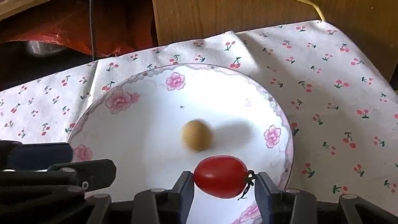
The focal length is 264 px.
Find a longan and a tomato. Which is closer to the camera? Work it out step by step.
Longan: at (196, 136), depth ≈ 20.3 cm
Tomato: at (220, 176), depth ≈ 13.4 cm
Compare the depths: 13.4 < 20.3
Answer: tomato
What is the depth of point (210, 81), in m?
0.245
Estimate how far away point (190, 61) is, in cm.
30.7
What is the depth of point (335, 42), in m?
0.311
